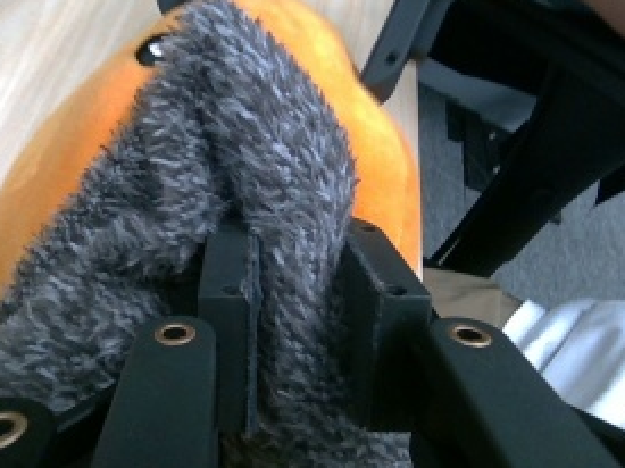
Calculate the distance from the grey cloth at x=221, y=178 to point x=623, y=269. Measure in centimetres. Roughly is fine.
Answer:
165
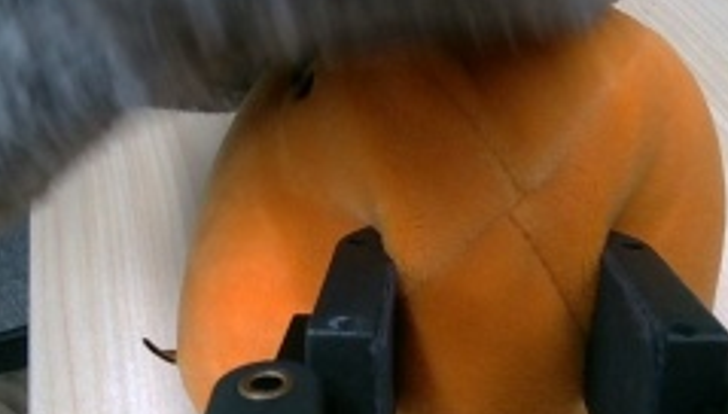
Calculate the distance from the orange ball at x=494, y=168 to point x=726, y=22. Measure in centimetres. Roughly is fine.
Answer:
27
